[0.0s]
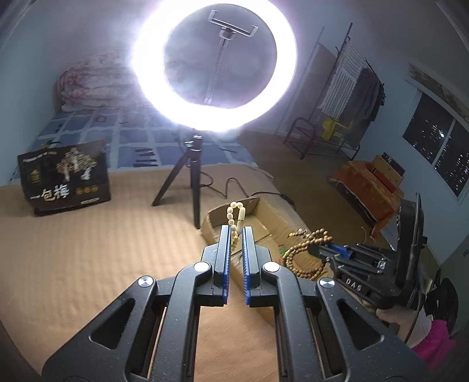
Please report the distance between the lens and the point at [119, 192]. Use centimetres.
~38.5 cm.
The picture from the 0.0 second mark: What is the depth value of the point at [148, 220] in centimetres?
~36.1 cm.
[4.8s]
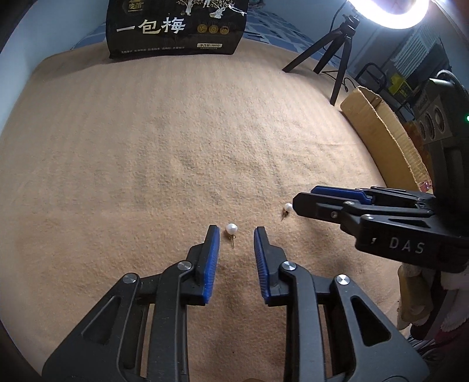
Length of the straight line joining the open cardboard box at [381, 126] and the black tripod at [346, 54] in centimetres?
~15.7 cm.
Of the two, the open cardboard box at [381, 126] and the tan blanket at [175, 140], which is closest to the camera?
The tan blanket.
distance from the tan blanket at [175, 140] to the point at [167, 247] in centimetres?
~9.8 cm.
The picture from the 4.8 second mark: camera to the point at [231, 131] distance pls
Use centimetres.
~18.7 cm.
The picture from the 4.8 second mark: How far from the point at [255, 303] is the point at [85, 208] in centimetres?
~16.2 cm.
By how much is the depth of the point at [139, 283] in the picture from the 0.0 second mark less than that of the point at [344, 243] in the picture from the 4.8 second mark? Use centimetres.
10.3 cm.
